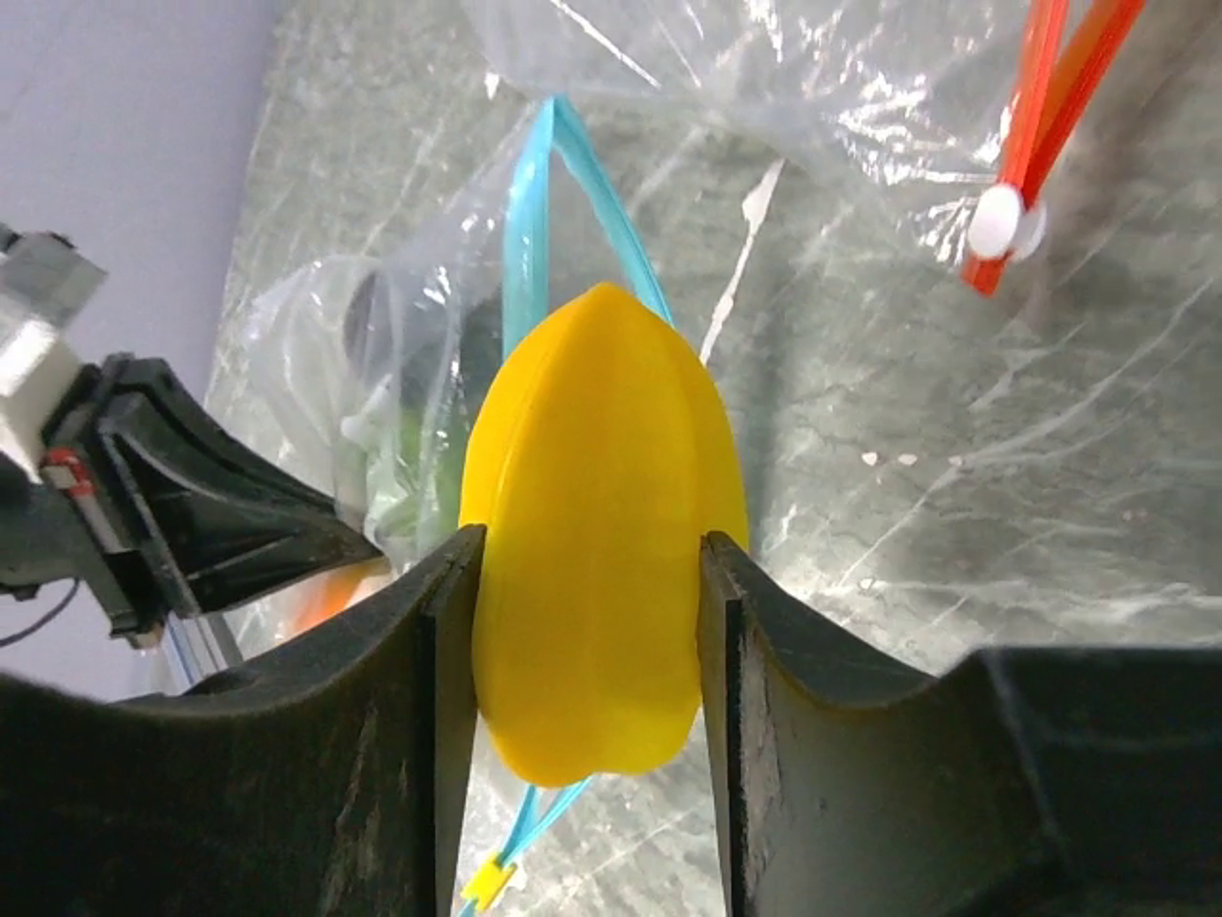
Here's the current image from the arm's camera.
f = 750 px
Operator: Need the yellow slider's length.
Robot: 8.8 cm.
